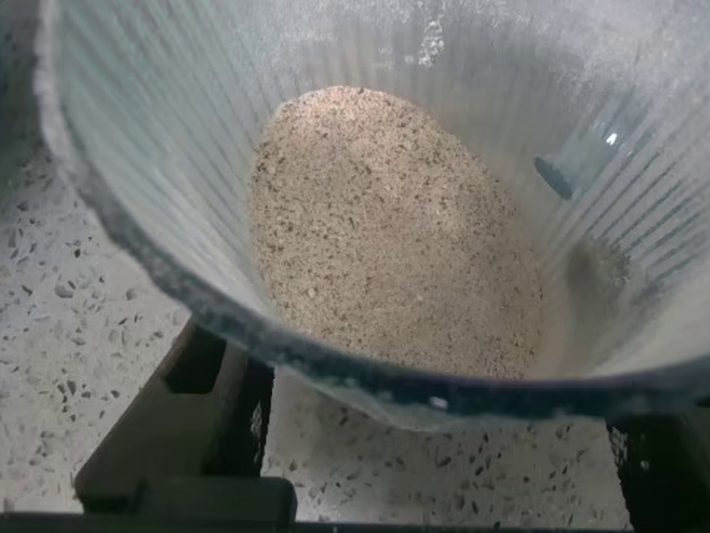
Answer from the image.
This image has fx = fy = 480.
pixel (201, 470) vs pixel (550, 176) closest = pixel (201, 470)
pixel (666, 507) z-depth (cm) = 7.6
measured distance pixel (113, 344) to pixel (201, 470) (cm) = 9.8
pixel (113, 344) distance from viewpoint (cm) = 15.2
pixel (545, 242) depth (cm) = 15.0
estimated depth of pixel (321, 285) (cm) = 14.4
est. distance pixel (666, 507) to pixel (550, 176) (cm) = 10.2
